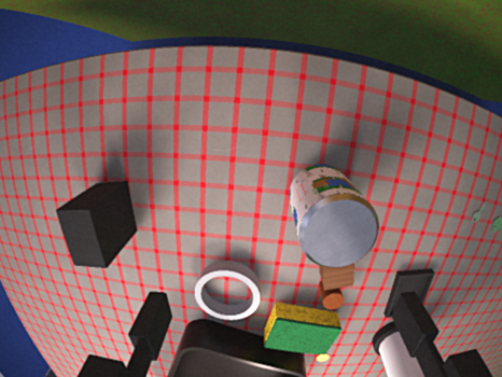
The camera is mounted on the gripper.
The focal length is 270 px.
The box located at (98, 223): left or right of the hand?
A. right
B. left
B.
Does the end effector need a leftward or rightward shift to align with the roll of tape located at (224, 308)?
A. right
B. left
B.
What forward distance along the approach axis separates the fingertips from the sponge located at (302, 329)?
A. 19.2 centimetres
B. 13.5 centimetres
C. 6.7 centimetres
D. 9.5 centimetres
A.
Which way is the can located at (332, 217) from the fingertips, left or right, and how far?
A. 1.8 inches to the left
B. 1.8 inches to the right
B.
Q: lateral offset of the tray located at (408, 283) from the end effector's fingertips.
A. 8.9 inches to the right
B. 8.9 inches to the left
A.
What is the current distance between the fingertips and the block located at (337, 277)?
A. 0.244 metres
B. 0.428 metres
A.
